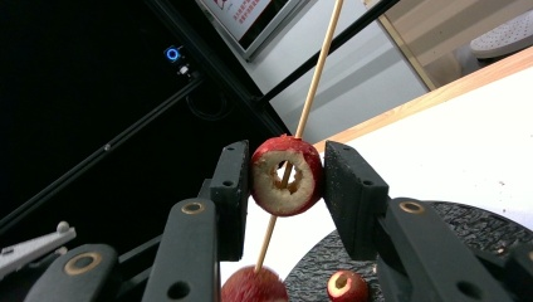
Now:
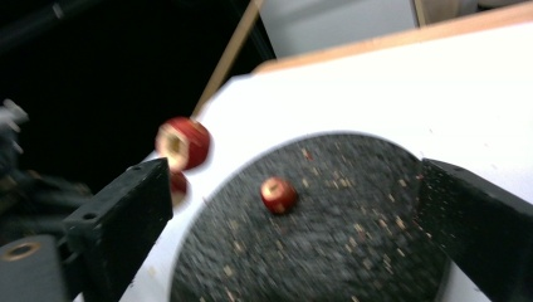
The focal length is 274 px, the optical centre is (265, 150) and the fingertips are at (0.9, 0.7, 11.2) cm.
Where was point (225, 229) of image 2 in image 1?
out of view
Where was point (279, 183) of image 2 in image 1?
[348, 278]
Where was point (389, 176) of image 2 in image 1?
[478, 245]
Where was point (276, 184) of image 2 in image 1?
[345, 279]
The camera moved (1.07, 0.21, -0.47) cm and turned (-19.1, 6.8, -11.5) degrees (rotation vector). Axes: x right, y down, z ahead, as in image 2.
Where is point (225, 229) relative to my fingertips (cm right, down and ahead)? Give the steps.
Match in image 1: out of view, so can't triangulate
Depth ≈ 24.9 cm
Right of the camera = (x - centre x) * depth / focal length = (225 - 265) * 24.9 / 274 = -3.6 cm
Down from the camera = (y - centre y) * depth / focal length = (229 - 150) * 24.9 / 274 = 7.2 cm
From the fingertips = (right, down, depth) - fingertips = (-3.6, 7.2, 24.9) - (0.9, 0.7, 11.2) = (-4.5, 6.5, 13.7) cm
Would closing now pinch that exact spot? no
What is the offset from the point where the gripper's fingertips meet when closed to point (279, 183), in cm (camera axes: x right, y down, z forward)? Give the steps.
Match in image 1: (348, 278)
Lens distortion: small
Without the rotation = (348, 278) rotated by (19.1, -6.8, 11.5) degrees = (292, 186)
Shift in x = 292 - 279 = 13 px
Pixels from centre = 292 - 265 = 27 px
Depth = (focal length * move right - pixels from centre * move ahead) / shift = (274 * 1.07 - 27 * (-0.47)) / 13 = (293.18 - (-12.69)) / 13 = 305.87 / 13 = 23.5 cm
Right of the camera = (x - centre x) * depth / focal length = (279 - 265) * 23.5 / 274 = 1.2 cm
Down from the camera = (y - centre y) * depth / focal length = (183 - 150) * 23.5 / 274 = 2.8 cm
From the fingertips = (right, down, depth) - fingertips = (1.2, 2.8, 23.5) - (0.9, 0.7, 11.2) = (0.3, 2.1, 12.3) cm
Would closing now pinch that exact spot? no
